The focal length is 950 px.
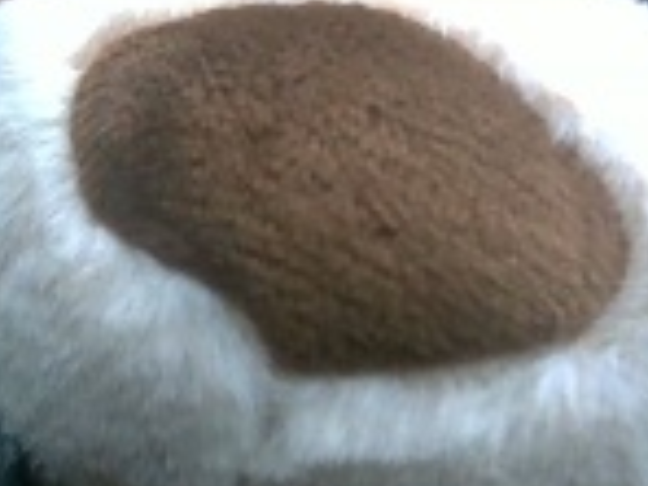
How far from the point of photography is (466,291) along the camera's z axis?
6.7 centimetres

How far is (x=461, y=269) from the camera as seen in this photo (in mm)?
67

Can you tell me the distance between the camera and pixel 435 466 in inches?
2.66

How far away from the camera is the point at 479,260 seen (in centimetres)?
6.7

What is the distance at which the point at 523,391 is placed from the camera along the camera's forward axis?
2.68 inches
